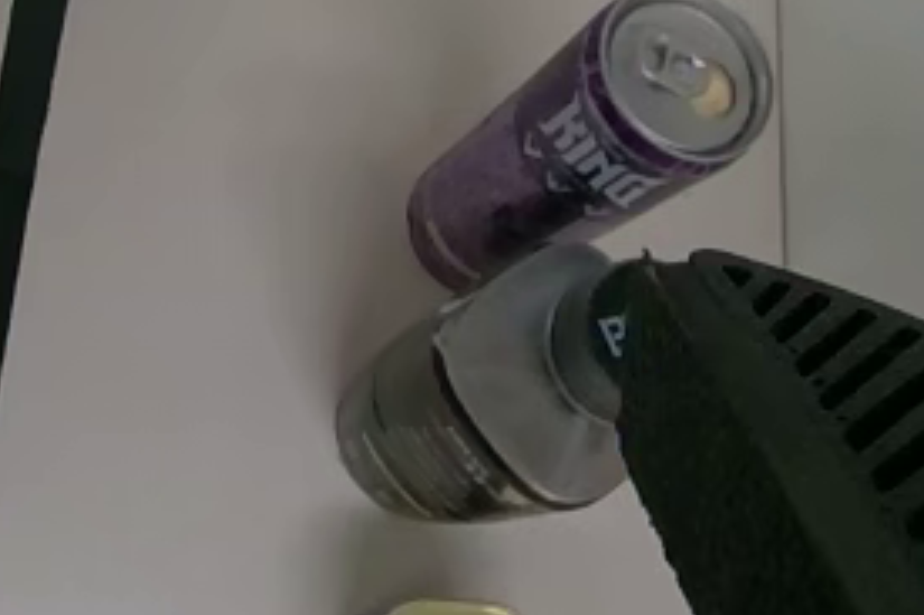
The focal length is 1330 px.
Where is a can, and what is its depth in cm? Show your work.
Pixel: (656, 92)
Endpoints: (544, 68), (626, 218)
Size in the image = √((626 - 544)² + (218 - 68)²) = 171 px
Physical size ≈ 5.1 cm
Depth = focal length × physical size / size in the image = 1330 × 5.1 / 171 = 39.7 cm
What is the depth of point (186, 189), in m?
0.483
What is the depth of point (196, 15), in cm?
50.5
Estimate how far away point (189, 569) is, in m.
0.442
